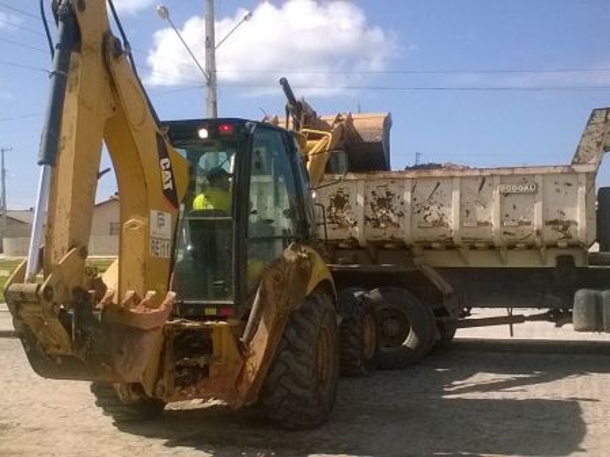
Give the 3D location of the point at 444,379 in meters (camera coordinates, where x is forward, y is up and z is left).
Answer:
(9.66, -1.82, -1.69)

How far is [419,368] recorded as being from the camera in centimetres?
1048

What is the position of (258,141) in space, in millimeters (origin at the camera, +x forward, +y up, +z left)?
(6802, 743, 395)

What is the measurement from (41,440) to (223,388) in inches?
72.1

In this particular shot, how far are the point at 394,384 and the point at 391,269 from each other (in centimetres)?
182

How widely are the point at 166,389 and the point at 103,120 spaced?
2073 mm

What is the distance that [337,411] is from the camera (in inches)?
301

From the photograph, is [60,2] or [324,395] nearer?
[60,2]

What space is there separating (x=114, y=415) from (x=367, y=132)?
6094mm

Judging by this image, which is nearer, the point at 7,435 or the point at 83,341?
the point at 83,341

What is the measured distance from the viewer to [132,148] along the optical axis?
5682 mm

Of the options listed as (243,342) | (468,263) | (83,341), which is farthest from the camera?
(468,263)

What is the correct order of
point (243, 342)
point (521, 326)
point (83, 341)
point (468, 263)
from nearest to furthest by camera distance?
1. point (83, 341)
2. point (243, 342)
3. point (468, 263)
4. point (521, 326)

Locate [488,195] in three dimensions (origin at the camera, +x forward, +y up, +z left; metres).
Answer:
(10.52, 0.43, -2.41)

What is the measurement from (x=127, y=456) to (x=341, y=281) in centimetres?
511

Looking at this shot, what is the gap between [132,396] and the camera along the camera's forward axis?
21.1ft

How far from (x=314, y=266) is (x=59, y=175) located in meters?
2.65

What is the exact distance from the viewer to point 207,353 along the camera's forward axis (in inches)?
245

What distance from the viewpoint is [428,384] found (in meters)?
9.30

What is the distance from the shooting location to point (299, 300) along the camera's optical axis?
666cm

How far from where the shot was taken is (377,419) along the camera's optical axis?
7367mm

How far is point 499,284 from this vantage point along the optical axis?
10879mm

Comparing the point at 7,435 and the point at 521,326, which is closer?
the point at 7,435
